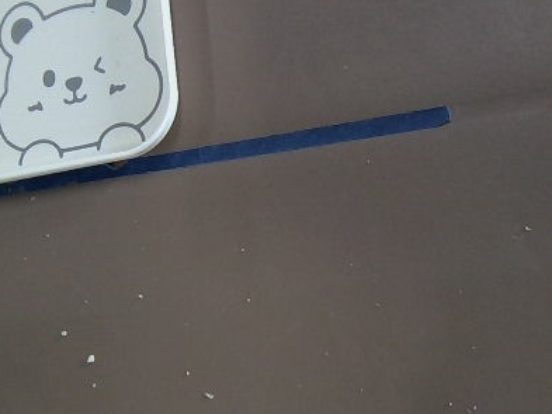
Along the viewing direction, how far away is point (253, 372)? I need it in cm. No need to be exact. 35 cm
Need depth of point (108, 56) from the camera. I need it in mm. 397 mm
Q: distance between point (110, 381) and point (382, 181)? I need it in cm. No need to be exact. 19 cm
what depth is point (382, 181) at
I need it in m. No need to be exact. 0.33 m
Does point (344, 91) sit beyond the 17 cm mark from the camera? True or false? true
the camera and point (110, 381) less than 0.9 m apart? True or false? true
